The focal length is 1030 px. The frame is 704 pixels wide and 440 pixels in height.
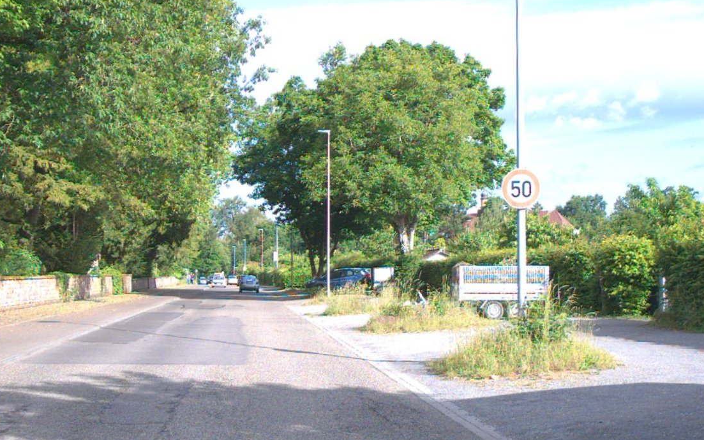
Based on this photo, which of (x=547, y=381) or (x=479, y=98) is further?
(x=479, y=98)

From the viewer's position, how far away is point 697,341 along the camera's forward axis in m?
15.6

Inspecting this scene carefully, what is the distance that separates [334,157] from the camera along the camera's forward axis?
55.4m

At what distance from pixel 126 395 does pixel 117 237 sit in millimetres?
61244

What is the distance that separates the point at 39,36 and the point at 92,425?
24164 mm

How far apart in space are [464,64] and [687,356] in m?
53.0

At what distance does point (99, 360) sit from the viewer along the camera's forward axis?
15.7 meters

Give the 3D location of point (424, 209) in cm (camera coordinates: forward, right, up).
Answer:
(5584, 391, 55)

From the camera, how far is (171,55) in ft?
97.6

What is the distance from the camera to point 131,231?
70.3 meters

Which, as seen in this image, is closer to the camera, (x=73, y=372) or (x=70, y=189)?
(x=73, y=372)

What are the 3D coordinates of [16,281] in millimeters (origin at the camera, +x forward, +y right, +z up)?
(39062, -12937, -2259)

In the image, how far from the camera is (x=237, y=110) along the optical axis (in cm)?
4326

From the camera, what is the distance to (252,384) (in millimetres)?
12635

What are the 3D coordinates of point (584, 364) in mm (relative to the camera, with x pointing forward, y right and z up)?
(14195, 3176, -1881)

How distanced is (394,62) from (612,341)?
39.4 m

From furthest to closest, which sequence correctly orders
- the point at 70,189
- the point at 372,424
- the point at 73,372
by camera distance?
the point at 70,189 → the point at 73,372 → the point at 372,424

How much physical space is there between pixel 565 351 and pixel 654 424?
596 centimetres

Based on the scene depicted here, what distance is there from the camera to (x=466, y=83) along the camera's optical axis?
57.9 meters

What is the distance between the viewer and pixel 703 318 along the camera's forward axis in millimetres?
20869

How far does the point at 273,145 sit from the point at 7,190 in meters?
30.5

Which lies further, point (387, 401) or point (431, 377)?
point (431, 377)

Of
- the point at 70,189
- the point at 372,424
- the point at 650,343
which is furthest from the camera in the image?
the point at 70,189
